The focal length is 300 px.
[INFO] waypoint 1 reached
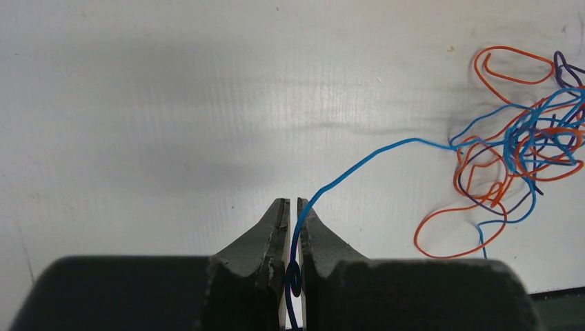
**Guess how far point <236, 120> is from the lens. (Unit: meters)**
0.196m

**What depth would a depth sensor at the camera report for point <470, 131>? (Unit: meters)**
0.230m

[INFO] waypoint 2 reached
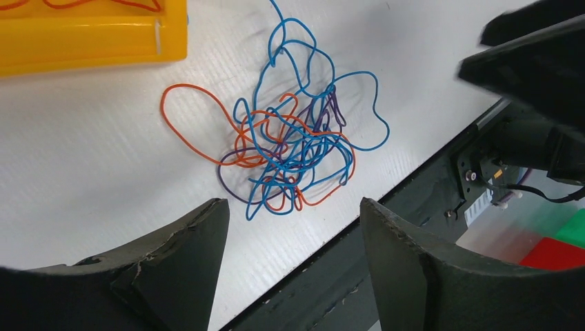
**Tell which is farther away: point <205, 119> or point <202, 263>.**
point <205, 119>

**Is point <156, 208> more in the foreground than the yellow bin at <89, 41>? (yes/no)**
no

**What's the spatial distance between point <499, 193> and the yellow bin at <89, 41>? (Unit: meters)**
0.482m

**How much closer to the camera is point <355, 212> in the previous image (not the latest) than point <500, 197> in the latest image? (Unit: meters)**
0.196m

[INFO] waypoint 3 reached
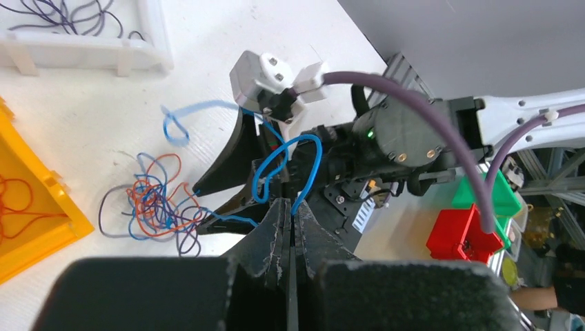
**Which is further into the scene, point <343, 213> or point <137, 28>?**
point <343, 213>

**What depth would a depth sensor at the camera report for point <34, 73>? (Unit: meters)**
0.320m

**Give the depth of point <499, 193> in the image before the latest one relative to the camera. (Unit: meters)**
0.417m

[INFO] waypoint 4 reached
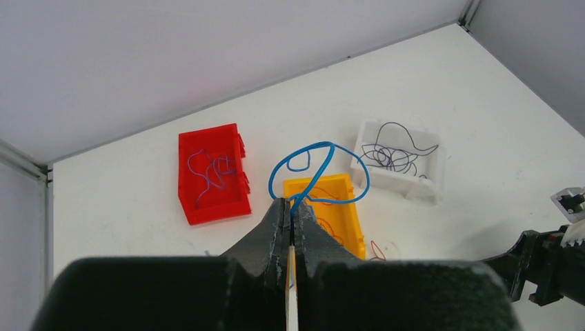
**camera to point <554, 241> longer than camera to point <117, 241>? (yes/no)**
no

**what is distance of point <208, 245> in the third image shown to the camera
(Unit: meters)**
0.398m

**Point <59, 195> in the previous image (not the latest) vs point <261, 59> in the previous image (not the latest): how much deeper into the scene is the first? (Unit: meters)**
0.059m

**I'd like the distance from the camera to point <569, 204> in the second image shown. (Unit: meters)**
0.555m

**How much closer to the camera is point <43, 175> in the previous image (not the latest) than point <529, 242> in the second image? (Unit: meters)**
0.250m

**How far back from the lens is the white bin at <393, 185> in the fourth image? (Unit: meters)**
0.572m

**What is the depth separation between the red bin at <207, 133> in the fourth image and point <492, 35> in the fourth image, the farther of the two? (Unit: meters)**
0.193m

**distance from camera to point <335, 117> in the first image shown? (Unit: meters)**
0.208m

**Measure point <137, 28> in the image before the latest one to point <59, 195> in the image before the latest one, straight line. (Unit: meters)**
0.240m

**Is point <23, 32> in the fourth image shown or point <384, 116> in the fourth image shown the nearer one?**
point <23, 32> in the fourth image shown

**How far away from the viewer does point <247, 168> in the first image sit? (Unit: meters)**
0.205m

